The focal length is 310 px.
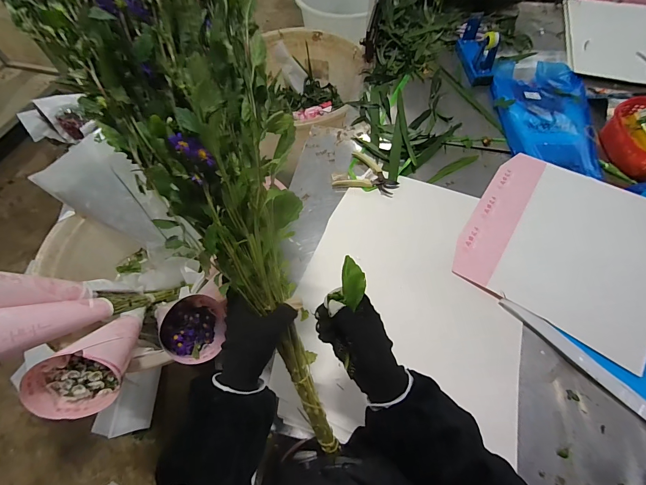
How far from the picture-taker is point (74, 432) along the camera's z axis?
1.264m

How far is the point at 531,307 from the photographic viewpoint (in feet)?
2.324

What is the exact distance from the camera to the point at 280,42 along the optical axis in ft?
5.600

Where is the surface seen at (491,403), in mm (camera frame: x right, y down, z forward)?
(323, 308, 602)

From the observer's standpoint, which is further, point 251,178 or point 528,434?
point 528,434

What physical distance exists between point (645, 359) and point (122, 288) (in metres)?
1.439

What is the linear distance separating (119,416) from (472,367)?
55.51 inches

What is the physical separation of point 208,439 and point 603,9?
1.793 metres

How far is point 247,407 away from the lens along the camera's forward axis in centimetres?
33.3

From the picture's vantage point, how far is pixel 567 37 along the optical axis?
45.37 inches

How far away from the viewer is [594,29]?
1136 millimetres

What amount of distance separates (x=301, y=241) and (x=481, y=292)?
0.420 meters

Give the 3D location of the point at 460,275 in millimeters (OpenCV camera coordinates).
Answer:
(310, 74, 708)

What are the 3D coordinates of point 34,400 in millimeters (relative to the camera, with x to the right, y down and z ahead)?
(-581, 318, 634)

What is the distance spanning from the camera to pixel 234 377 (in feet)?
1.188

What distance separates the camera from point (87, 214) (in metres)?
1.121

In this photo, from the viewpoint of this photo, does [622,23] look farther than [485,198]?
Yes

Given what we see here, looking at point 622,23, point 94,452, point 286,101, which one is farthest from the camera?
point 286,101

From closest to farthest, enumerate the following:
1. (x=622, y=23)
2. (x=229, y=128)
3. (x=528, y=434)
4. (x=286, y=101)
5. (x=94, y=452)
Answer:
(x=229, y=128), (x=528, y=434), (x=622, y=23), (x=94, y=452), (x=286, y=101)

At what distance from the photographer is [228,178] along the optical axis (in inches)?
12.37

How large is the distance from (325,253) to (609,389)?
0.608 metres

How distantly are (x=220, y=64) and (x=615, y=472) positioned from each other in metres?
0.877
